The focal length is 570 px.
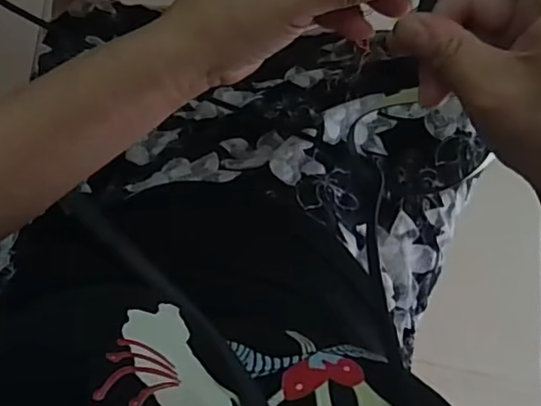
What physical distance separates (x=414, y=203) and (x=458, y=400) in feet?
1.31

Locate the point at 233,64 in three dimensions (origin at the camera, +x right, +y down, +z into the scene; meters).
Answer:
(-0.016, -0.061, 0.242)

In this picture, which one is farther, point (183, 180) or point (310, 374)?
point (183, 180)

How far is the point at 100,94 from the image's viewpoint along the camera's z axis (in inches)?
9.61

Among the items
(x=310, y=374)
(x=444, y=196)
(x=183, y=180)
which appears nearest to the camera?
(x=310, y=374)

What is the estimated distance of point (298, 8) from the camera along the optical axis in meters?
0.23

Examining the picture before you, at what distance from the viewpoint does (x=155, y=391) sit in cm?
18.9

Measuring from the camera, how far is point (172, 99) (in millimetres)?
257

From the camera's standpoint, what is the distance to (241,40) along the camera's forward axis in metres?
0.23

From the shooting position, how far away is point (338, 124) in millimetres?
530

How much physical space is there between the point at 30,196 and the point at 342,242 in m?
0.23

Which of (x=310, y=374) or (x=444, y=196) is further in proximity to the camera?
(x=444, y=196)

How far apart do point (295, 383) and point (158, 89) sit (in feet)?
0.44

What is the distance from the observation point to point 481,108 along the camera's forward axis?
224 millimetres

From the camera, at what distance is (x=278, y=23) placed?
0.23 meters

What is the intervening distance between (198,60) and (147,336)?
0.11 metres

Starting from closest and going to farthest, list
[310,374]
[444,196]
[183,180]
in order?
[310,374], [183,180], [444,196]

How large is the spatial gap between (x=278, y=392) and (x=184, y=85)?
13.3cm

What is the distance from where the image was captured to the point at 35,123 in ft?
0.80

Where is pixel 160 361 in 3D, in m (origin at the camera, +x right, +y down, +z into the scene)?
(-0.038, 0.053, 0.201)

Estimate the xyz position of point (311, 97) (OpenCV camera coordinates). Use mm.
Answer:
(39, -106, 556)

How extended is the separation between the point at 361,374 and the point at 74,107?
16.4 centimetres
